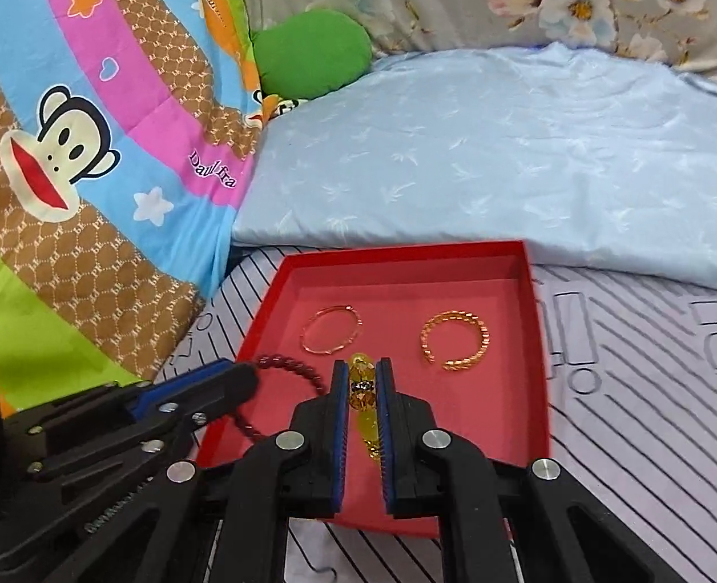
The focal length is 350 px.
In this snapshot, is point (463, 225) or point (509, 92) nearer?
point (463, 225)

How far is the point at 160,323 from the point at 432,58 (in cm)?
90.3

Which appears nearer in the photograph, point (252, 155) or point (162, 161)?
point (162, 161)

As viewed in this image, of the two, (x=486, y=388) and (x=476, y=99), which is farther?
(x=476, y=99)

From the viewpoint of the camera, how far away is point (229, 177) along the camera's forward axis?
0.546m

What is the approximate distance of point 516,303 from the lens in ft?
0.986

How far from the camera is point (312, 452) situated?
2.97 inches

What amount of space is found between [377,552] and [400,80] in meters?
0.895

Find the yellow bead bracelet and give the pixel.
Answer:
[365, 398]

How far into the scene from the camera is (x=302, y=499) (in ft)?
0.204

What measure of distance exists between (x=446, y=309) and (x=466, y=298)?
2.2 cm

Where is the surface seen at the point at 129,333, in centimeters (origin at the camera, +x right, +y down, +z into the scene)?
(-30.4, 5.7, 39.8)

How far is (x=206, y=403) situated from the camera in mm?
127

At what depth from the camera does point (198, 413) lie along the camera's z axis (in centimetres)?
12.3

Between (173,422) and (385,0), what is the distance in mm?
1080

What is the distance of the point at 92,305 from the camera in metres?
0.368

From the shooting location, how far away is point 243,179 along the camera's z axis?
20.54 inches

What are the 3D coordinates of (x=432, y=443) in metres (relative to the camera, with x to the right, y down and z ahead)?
(0.016, 0.034, 0.073)
